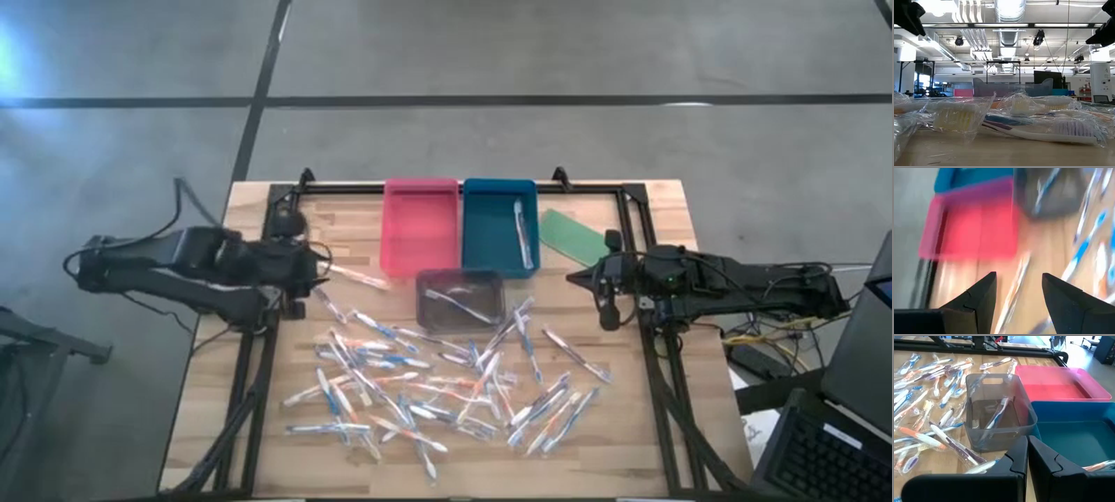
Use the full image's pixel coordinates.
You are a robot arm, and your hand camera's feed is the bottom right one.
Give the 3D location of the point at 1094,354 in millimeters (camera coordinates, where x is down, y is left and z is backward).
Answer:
(-1458, -2016, -3189)

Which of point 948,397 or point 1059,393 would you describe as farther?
point 1059,393

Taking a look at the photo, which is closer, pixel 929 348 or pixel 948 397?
pixel 948 397

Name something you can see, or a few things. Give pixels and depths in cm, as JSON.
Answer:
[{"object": "grey bin", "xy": [998, 423], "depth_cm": 37.6}]

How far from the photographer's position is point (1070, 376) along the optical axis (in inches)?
20.85

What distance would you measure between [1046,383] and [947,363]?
37.9 cm

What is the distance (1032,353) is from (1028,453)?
0.717 metres

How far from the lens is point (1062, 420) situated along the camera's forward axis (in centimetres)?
39.8

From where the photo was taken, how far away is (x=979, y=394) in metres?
0.430

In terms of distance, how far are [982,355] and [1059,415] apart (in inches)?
18.57

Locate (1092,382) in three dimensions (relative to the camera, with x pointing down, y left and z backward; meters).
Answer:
(-0.120, -0.289, -0.467)

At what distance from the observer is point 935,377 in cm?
48.7

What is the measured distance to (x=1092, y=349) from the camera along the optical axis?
3473 millimetres

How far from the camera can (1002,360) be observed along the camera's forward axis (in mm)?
646

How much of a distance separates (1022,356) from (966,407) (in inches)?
18.19

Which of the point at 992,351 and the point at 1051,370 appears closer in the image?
the point at 1051,370

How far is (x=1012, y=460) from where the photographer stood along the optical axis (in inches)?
2.71

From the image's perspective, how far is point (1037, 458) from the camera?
75mm
